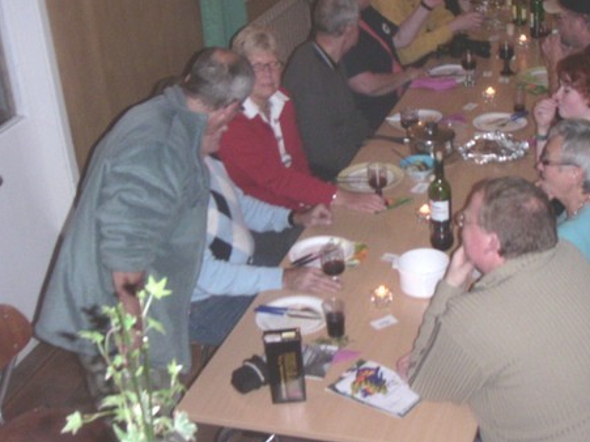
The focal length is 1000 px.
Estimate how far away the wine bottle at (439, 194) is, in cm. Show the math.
Edge pixels: (438, 148), (442, 251)
Actual size: about 32.8 cm
Size in the image = sqrt((442 - 438)^2 + (251 - 148)^2) = 103 px
Depth = focal length * actual size / size in the image = 1000 * 32.8 / 103 = 318.4 cm
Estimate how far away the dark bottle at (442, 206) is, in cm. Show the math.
Edge pixels: (437, 149), (442, 251)
Actual size: about 32.6 cm
Size in the image = sqrt((442 - 437)^2 + (251 - 149)^2) = 102 px
Depth = focal length * actual size / size in the image = 1000 * 32.6 / 102 = 319.6 cm
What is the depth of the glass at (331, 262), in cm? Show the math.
Edge pixels: (333, 242), (333, 279)
Actual size: about 10.3 cm
Size in the image = 279 - 242 = 37 px
Depth = focal length * actual size / size in the image = 1000 * 10.3 / 37 = 278.4 cm
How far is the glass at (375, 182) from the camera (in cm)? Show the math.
Edge pixels: (376, 163), (378, 196)
Actual size: about 11.7 cm
Size in the image = sqrt((378 - 376)^2 + (196 - 163)^2) = 33 px
Depth = focal length * actual size / size in the image = 1000 * 11.7 / 33 = 354.5 cm
